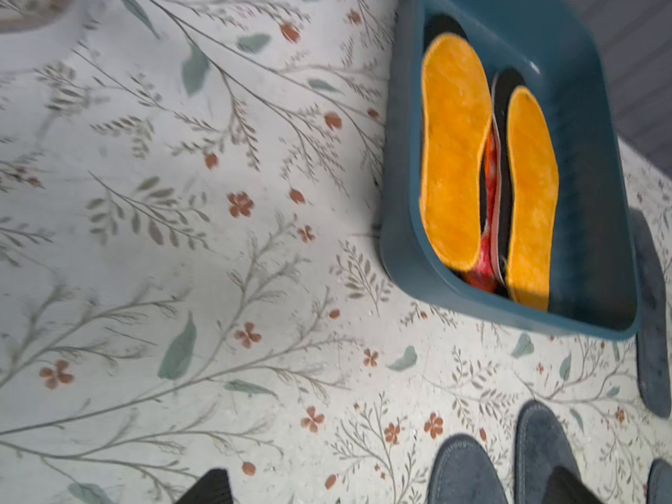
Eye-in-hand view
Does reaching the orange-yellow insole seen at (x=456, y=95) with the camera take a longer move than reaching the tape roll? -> Yes
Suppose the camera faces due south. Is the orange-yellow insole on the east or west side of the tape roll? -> West
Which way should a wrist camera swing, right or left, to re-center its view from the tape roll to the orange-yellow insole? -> Right
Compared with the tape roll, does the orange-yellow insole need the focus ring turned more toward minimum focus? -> No
